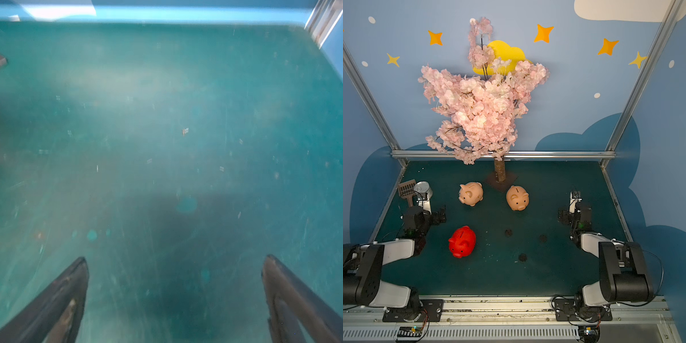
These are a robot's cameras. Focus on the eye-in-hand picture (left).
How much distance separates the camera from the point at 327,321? Maybe 6.4 cm.
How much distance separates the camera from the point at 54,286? Maybe 8.0 cm.
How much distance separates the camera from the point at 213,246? Maybe 17.0 cm.
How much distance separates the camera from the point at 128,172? Maybe 19.9 cm.
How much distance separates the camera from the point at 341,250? Maybe 17.3 cm.
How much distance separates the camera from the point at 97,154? Maybe 20.7 cm.
